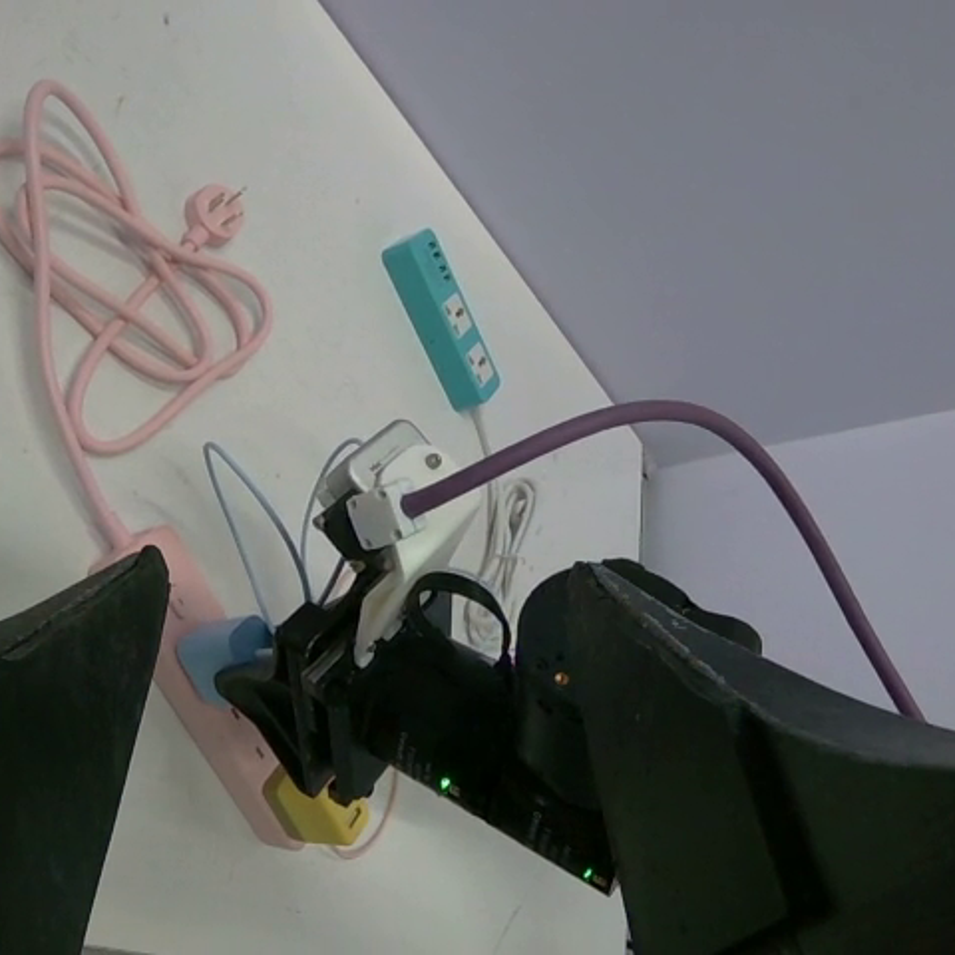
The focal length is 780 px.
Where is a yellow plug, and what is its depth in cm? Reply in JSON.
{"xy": [317, 820], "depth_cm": 41.4}
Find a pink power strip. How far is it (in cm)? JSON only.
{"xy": [229, 741], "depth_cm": 42.0}
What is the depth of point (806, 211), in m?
0.737
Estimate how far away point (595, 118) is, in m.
0.703
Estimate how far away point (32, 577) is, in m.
0.377
